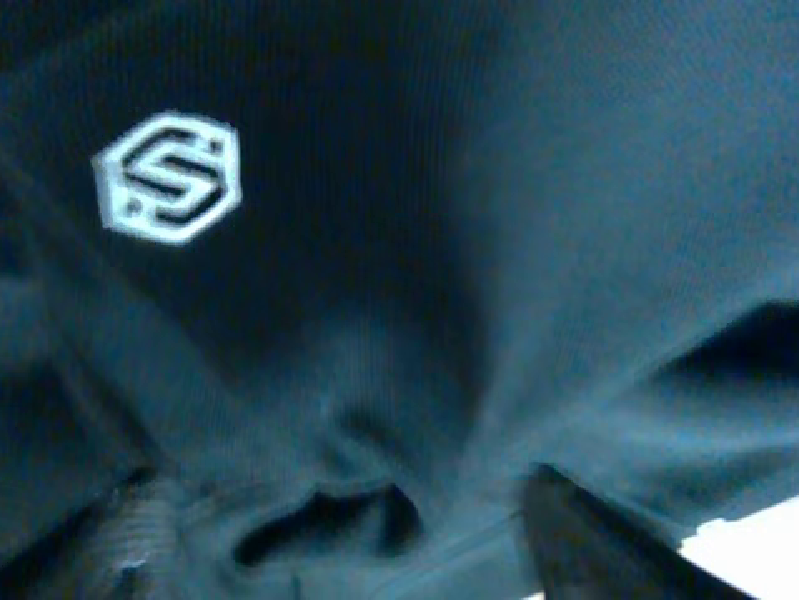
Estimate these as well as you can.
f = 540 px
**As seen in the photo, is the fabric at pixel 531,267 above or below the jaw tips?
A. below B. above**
B.

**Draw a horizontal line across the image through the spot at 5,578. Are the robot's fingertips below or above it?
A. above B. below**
A.

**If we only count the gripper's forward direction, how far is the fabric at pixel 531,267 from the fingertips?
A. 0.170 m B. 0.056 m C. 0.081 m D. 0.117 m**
B.

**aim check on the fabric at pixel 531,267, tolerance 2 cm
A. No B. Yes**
A.

